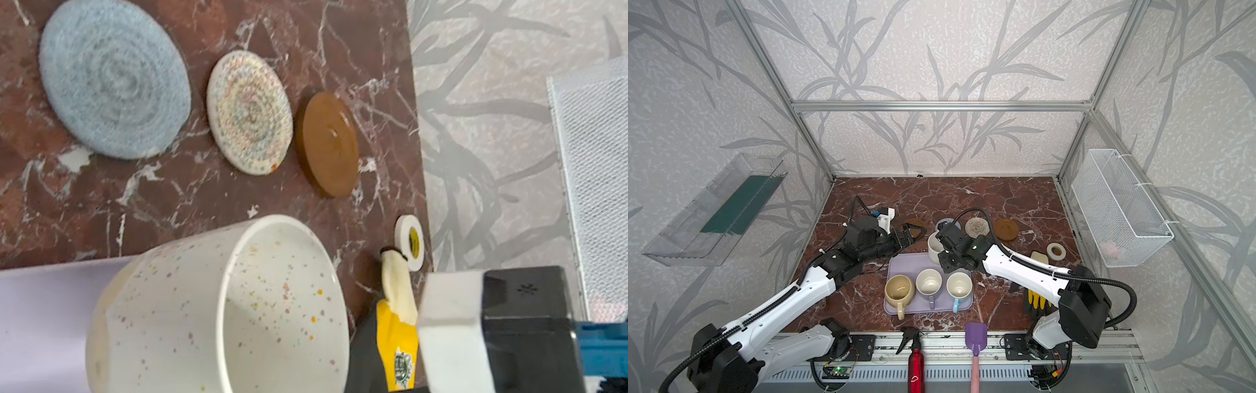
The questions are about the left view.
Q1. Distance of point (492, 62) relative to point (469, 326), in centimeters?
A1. Approximately 70.7cm.

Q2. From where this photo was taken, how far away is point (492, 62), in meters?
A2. I'd estimate 0.756m.

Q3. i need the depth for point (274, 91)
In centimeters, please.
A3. The depth is 43.4cm.

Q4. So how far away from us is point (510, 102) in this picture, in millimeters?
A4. About 738mm from the camera.

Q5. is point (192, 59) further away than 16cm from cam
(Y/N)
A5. Y

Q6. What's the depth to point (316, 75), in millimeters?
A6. Point (316, 75) sits about 512mm away.

